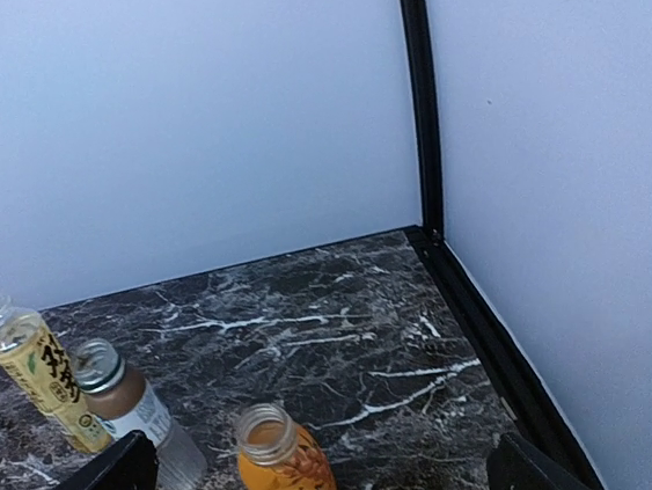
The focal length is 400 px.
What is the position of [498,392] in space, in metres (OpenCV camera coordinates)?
(0.173, 0.146, 0.353)

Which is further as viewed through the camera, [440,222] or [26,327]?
[440,222]

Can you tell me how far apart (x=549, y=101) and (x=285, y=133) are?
0.378m

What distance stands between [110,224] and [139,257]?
0.256 ft

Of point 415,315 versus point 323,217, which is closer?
point 415,315

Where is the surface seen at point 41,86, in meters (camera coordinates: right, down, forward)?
(-0.435, -0.248, 0.468)

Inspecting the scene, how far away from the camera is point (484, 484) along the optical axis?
0.885 feet

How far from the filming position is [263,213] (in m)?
0.628

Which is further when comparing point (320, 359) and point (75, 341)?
point (75, 341)

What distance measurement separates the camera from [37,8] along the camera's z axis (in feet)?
1.344

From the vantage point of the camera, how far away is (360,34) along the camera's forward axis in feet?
1.694

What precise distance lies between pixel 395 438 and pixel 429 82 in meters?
0.476

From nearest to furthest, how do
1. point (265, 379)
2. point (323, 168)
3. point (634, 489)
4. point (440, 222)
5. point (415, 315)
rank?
point (634, 489), point (265, 379), point (415, 315), point (323, 168), point (440, 222)

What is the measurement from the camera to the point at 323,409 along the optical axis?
0.370 m

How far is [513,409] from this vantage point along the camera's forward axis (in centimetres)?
33.2

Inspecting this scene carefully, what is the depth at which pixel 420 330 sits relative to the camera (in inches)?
17.31

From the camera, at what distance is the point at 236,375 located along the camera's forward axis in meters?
0.425

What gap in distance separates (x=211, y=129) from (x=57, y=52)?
0.279 meters

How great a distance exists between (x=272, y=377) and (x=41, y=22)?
60.3cm

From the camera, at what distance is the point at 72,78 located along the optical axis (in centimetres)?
47.4

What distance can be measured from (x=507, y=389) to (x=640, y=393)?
15.4cm

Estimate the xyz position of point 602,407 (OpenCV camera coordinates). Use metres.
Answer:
(0.249, 0.143, 0.275)

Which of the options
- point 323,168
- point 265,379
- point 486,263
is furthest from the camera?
point 323,168
